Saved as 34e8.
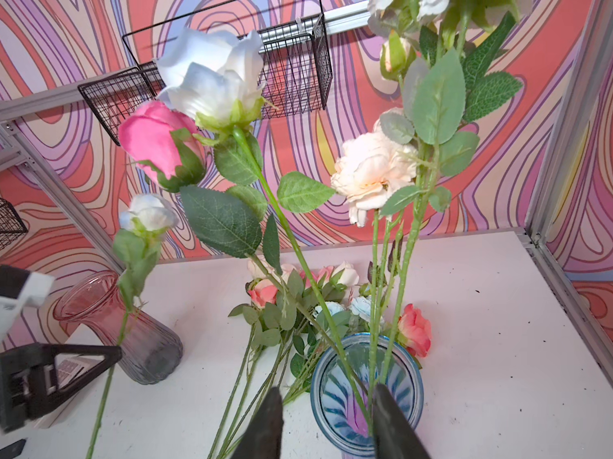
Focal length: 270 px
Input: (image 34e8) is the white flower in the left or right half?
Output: Left
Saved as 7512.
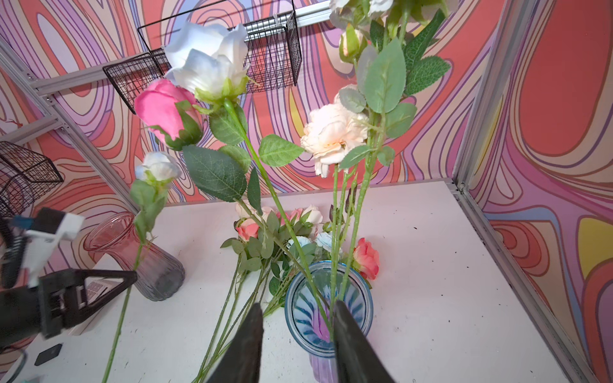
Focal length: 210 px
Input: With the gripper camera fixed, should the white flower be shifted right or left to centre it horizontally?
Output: Right
